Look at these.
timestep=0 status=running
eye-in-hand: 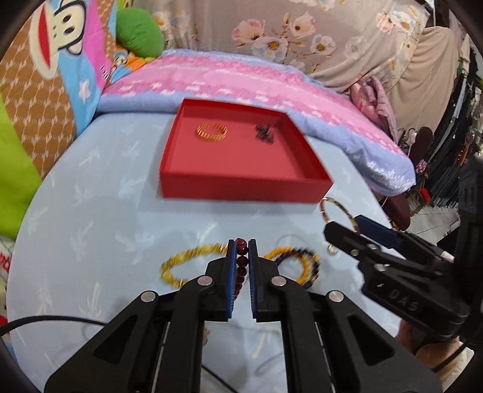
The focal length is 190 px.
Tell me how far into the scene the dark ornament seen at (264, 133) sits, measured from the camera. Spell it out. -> fifteen inches
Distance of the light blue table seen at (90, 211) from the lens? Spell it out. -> seven inches
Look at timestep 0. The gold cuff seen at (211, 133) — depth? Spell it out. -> fourteen inches
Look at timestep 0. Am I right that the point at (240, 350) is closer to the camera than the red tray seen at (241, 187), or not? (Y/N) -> Y
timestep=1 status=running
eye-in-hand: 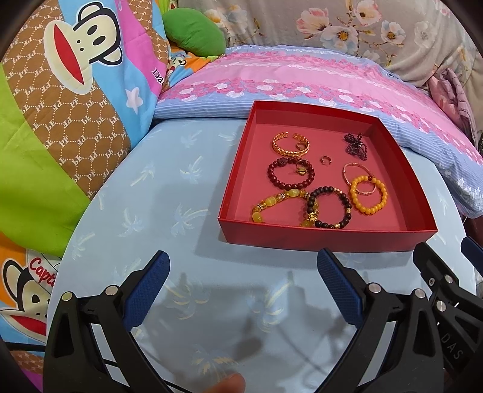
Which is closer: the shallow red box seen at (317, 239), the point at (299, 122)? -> the shallow red box seen at (317, 239)
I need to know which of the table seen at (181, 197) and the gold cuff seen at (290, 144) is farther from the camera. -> the gold cuff
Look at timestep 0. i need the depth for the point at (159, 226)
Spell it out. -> eight inches
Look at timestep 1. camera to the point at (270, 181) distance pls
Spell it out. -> nine inches
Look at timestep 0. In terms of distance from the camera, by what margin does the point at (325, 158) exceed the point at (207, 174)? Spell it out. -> eight inches
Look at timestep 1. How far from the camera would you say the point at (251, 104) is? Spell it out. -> thirteen inches
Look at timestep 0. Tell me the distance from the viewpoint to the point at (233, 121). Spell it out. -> sixteen inches
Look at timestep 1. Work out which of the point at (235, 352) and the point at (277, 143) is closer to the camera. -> the point at (235, 352)
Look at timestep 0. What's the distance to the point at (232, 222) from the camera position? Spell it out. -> nine inches
